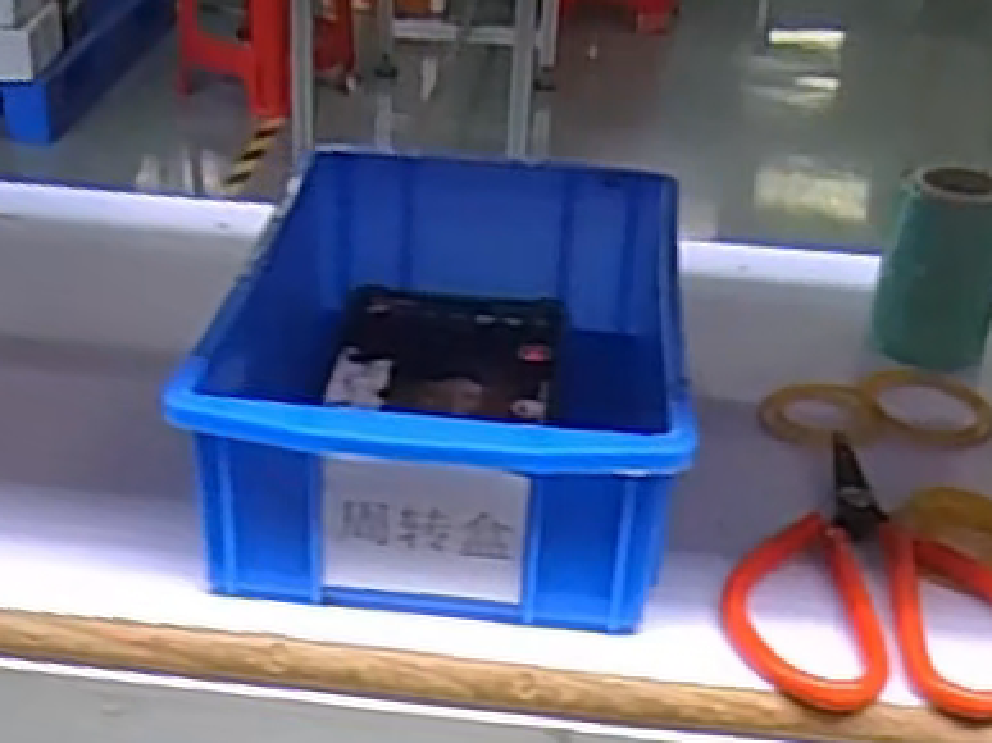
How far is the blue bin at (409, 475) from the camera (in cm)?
46.1
